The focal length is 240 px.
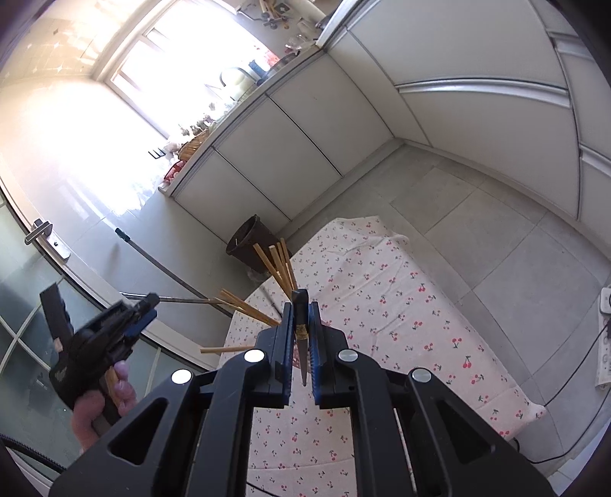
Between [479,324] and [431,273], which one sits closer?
[479,324]

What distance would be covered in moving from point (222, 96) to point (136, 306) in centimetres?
177.3

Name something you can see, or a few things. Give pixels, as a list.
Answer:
- dark chopstick (301, 337)

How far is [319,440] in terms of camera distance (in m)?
0.289

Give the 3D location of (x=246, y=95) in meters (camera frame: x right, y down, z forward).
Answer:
(-0.371, -1.070, 1.309)

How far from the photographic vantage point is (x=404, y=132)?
1.009 m

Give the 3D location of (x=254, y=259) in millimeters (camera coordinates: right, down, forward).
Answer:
(-245, 36, 1211)

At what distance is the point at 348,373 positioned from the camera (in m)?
0.072

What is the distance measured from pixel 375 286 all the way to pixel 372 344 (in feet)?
0.384

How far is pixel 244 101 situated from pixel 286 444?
1343 mm

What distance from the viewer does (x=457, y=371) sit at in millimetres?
227

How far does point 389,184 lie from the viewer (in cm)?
109.9

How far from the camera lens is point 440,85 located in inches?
18.68

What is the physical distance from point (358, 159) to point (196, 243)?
1024 mm

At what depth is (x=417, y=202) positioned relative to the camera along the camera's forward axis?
872 millimetres

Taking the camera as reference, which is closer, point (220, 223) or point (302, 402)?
point (302, 402)

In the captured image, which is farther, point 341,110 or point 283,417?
point 341,110

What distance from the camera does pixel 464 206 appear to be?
671 mm
